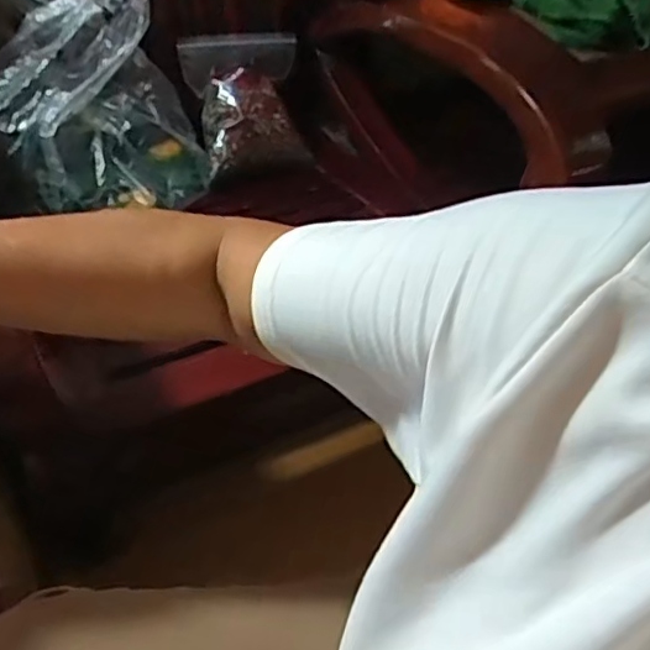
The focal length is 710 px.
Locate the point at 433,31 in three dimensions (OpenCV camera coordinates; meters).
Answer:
(0.126, -0.341, 0.849)

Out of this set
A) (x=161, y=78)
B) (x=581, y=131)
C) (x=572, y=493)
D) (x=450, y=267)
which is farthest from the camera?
(x=161, y=78)

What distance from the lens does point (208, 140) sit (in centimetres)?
101.6

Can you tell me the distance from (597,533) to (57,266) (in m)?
0.302

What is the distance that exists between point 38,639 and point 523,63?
75.7 centimetres

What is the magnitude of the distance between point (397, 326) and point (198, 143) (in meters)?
0.772

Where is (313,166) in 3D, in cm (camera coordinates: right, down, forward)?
(-1.7, -22.5, 101.9)

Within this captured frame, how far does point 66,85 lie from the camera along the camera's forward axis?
851 millimetres

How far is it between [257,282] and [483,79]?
0.491 metres

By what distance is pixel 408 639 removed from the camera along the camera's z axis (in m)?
0.286

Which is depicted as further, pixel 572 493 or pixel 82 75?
pixel 82 75

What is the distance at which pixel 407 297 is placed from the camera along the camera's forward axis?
31.2 centimetres

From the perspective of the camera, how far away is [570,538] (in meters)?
0.236

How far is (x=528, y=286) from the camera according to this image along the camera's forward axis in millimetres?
254

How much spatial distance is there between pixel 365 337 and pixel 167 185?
2.307 feet

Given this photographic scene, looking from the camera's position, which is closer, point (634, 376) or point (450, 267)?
point (634, 376)

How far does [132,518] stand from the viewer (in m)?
0.947

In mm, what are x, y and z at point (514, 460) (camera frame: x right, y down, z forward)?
(68, 49, 257)

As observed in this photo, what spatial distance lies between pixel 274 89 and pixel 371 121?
15.3 cm

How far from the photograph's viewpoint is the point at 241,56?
3.327 feet

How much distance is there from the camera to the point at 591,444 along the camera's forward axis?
228 millimetres

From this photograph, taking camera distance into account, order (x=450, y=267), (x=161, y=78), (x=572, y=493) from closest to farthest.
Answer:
1. (x=572, y=493)
2. (x=450, y=267)
3. (x=161, y=78)
